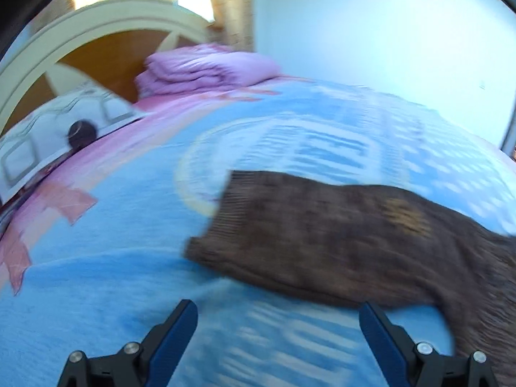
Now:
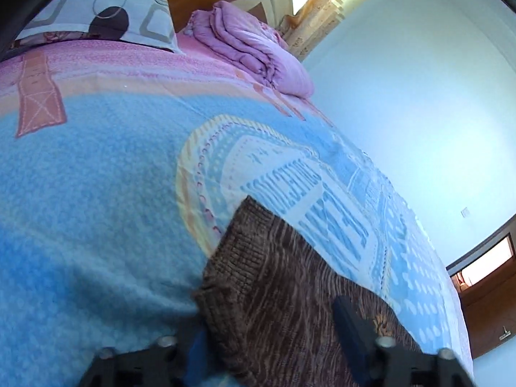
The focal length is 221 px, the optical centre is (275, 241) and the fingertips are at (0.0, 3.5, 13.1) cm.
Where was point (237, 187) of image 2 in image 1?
[224, 171]
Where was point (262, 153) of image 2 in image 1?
[240, 139]
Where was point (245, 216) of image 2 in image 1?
[231, 183]
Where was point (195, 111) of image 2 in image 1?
[178, 145]
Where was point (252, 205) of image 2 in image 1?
[235, 174]
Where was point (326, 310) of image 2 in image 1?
[323, 213]
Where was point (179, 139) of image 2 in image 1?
[172, 167]
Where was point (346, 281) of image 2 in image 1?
[346, 187]
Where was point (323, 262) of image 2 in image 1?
[316, 182]
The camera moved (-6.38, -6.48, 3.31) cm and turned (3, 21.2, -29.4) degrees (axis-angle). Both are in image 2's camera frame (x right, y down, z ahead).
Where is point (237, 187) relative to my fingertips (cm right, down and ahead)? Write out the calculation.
Match in image 1: (224, 171)
Lens distortion: small
With the camera's turn undone = (224, 171) rotated by (-3, -21.2, 29.4) degrees = (178, 135)
Shift in x = 178 - 237 = -59 px
Pixels from centre = 178 - 275 = -97 px
Depth = (focal length · move right - pixels from centre · move ahead) / shift = (221 · (-6.38) - (-97) · 3.31) / (-59) = (-1409.98 - (-321.07)) / (-59) = -1088.91 / (-59) = 18.5 cm
Right of the camera ≈ -3.3 cm
Down from the camera ≈ -4.7 cm
Offset = (right, down, depth) - fingertips = (-3.3, -4.7, 18.5) - (0.0, 3.5, 13.1) = (-3.3, -8.2, 5.4) cm
Would the fingertips close on that exact spot? no
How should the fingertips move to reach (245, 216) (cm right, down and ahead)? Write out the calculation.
Match in image 1: (231, 183)
Lens distortion: small
With the camera's turn undone = (231, 183) rotated by (-3, -21.2, 29.4) degrees = (178, 151)
Shift in x = 178 - 245 = -67 px
Pixels from centre = 178 - 275 = -97 px
Depth = (focal length · move right - pixels from centre · move ahead) / shift = (221 · (-6.38) - (-97) · 3.31) / (-67) = (-1409.98 - (-321.07)) / (-67) = -1088.91 / (-67) = 16.3 cm
Right of the camera = (x - centre x) · depth / focal length = (245 - 275) · 16.3 / 221 = -2.2 cm
Down from the camera = (y - centre y) · depth / focal length = (216 - 241) · 16.3 / 221 = -1.8 cm
Offset = (right, down, depth) - fingertips = (-2.2, -1.8, 16.3) - (0.0, 3.5, 13.1) = (-2.2, -5.3, 3.2) cm
Would the fingertips close on that exact spot? no
